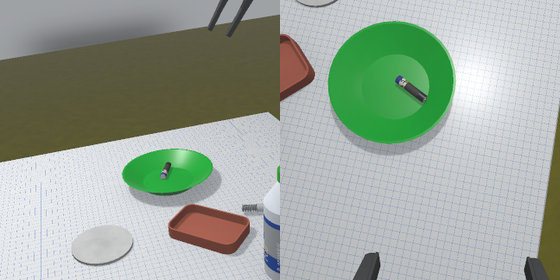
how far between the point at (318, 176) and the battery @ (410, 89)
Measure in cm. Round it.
They're about 16 centimeters apart.
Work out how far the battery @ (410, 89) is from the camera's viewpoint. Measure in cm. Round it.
Close to 34 centimeters.
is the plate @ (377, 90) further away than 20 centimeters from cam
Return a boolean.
true
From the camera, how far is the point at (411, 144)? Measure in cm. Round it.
It's 35 centimeters away.
